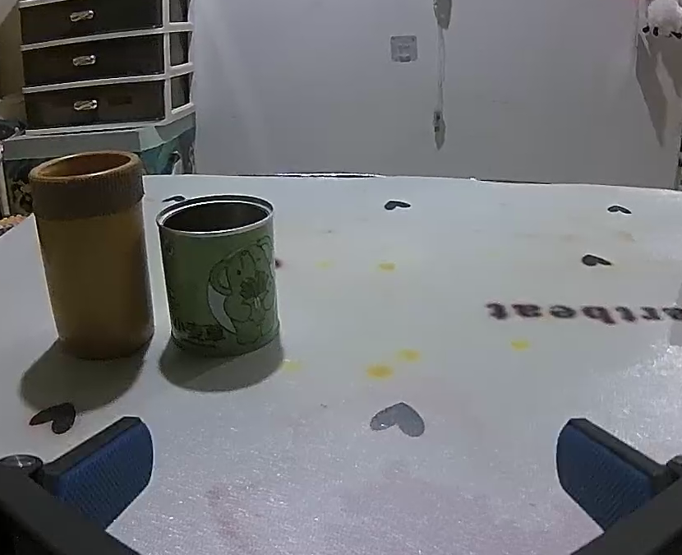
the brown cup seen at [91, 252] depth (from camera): 13.3 inches
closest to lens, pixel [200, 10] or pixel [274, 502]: pixel [274, 502]
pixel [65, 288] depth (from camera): 13.7 inches
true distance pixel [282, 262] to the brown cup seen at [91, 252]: 7.6 inches
